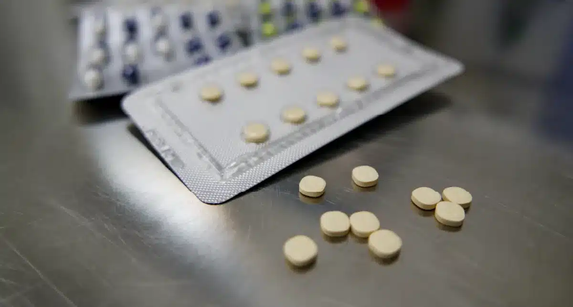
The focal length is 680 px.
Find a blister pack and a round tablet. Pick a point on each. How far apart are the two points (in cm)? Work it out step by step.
Blister pack: at (280, 100), depth ~ 17.6 cm
Round tablet: at (300, 250), depth ~ 14.3 cm
Gap in the image plane ~ 3.4 cm
Depth gap = 17.6 - 14.3 = 3.3 cm
Straight-line distance = sqrt(gap in the image plane**2 + depth gap**2) = sqrt(3.4**2 + 3.3**2) = 4.7 cm
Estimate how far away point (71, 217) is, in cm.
15.2
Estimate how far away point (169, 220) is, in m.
0.15
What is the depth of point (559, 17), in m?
0.23
